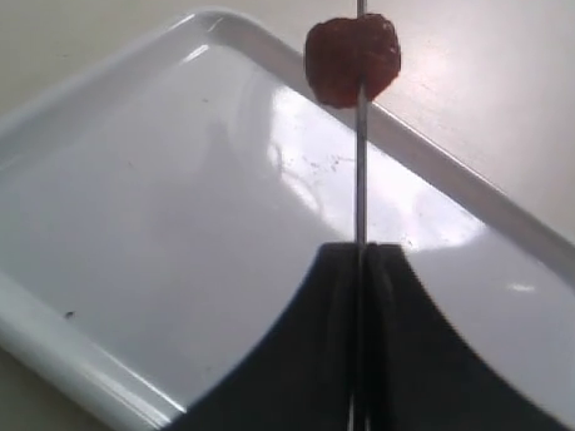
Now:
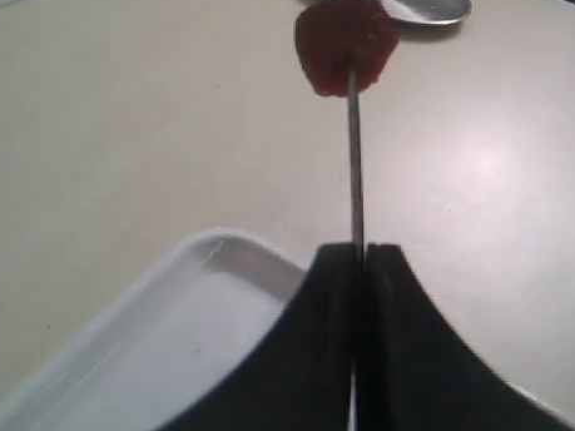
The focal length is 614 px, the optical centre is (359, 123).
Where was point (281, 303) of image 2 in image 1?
[277, 81]
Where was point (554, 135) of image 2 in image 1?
[527, 0]
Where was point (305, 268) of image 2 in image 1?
[300, 56]
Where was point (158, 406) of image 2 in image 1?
[169, 136]
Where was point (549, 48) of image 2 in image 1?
out of view
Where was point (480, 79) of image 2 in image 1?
out of view
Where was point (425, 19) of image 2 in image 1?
out of view
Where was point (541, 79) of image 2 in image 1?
out of view
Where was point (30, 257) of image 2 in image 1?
out of view
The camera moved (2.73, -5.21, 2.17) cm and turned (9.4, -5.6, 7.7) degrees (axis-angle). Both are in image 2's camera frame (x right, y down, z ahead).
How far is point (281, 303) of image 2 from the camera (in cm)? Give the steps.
Same point in image 1: (277, 81)
Lens distortion: small
Without the rotation = (277, 81) rotated by (-9.4, 5.6, -7.7) degrees = (339, 189)
Disparity in y = 189 - 303 = -114 px
Pixels from centre = 189 - 123 = 66 px
Depth = (focal length · move down - pixels from centre · move ahead) / disparity = (614 · (-5.21) - 66 · 2.17) / (-114) = (-3198.94 - 143.22) / (-114) = -3342.16 / (-114) = 29.3 cm
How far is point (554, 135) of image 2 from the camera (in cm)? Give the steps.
Same point in image 1: (527, 0)
Lens distortion: small
Without the rotation = (527, 0) rotated by (-9.4, 5.6, -7.7) degrees = (577, 74)
Disparity in y = 74 - 135 = -61 px
Pixels from centre = 74 - 123 = -49 px
Depth = (focal length · move down - pixels from centre · move ahead) / disparity = (614 · (-5.21) - (-49) · 2.17) / (-61) = (-3198.94 - (-106.33)) / (-61) = -3092.61 / (-61) = 50.7 cm
